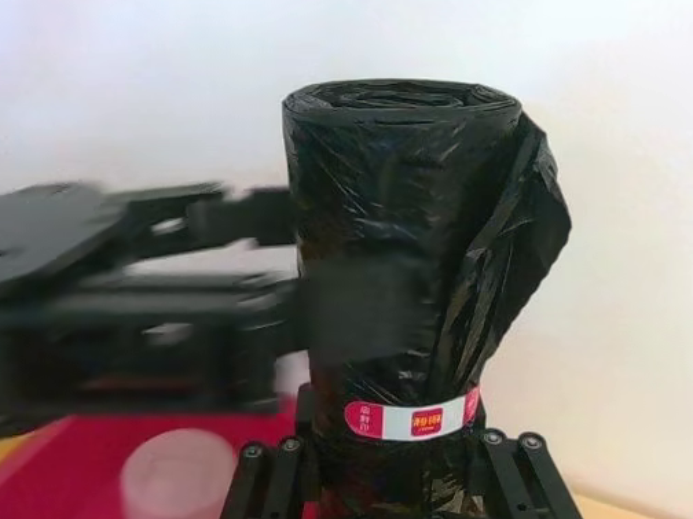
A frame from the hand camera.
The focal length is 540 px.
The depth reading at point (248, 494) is 13 centimetres.
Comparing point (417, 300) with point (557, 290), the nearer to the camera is point (417, 300).
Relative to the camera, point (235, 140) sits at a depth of 28 centimetres.
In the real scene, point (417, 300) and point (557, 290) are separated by 17 centimetres, point to point.
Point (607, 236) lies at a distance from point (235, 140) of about 18 centimetres.
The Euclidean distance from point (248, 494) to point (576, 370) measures 19 centimetres.
